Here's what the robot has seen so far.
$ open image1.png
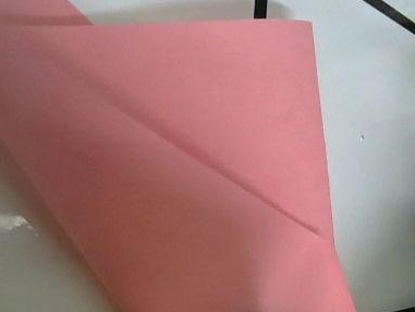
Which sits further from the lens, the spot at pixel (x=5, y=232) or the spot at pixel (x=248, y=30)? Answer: the spot at pixel (x=248, y=30)
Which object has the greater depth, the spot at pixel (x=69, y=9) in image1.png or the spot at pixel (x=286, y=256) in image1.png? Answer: the spot at pixel (x=286, y=256) in image1.png
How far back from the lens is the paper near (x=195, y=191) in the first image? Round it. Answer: roughly 3 inches
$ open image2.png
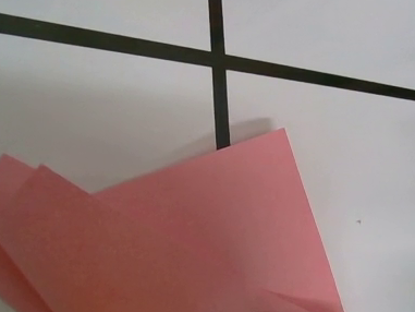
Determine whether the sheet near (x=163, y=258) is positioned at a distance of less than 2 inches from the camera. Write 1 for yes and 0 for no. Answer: 0
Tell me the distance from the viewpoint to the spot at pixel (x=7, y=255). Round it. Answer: roughly 3 inches
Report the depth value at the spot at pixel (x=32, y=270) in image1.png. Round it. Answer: roughly 3 inches
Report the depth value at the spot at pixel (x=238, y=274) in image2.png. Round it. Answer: roughly 4 inches
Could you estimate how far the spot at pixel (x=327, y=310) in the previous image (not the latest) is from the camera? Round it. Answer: roughly 4 inches
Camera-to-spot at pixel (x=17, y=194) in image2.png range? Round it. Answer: roughly 3 inches
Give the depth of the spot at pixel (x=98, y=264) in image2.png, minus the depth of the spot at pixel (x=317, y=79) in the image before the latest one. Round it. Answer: -1 inch
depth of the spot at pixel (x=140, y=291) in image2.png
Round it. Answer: roughly 3 inches
